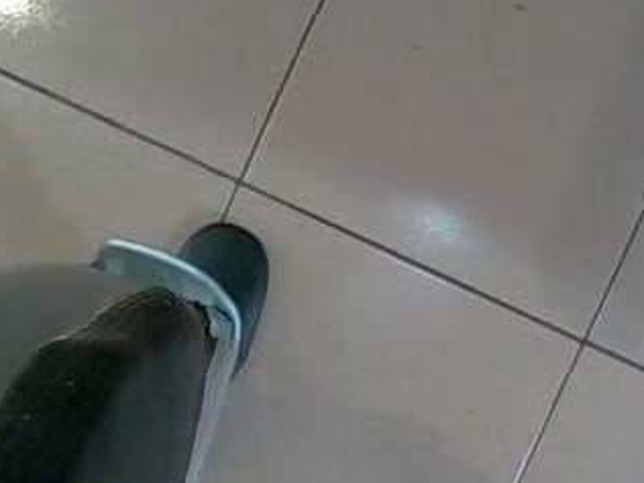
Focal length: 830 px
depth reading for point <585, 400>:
64 centimeters
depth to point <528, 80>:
62 centimeters
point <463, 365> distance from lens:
64 centimeters
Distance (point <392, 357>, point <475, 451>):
10 centimeters
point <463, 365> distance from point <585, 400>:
11 centimeters
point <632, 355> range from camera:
63 centimeters
